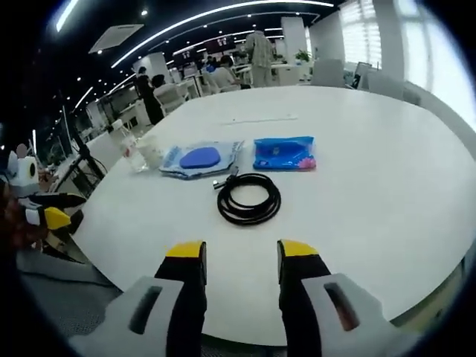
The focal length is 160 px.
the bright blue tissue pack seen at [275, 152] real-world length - 0.123 metres.
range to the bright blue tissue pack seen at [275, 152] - 0.332 metres.
